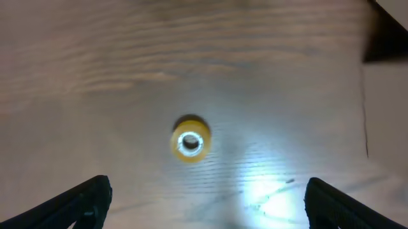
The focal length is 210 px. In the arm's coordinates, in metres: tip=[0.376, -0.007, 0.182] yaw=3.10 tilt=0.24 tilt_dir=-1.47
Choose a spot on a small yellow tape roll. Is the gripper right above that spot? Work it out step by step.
Small yellow tape roll: pixel (190, 138)
Where the gripper would land: (210, 109)
Offset right in the image ≈ -0.028 m
Offset up in the image ≈ -0.043 m
Image right, in the arm's axes = (cos(yaw), sin(yaw)) = (cos(3.10), sin(3.10)) = (-0.999, 0.042)
Image up, in the arm's axes = (-sin(yaw), cos(yaw)) = (-0.042, -0.999)
Move = offset right × image right + offset up × image up = -0.028 × (-0.999, 0.042) + (-0.043) × (-0.042, -0.999) = (0.030, 0.042) m
Target = tip + move = (0.376, -0.007) + (0.030, 0.042) = (0.406, 0.035) m
Length of the move = √(0.030² + 0.042²) = 0.052 m
Lined up (within 0.02 m)? 0.052 ≥ 0.02, so no
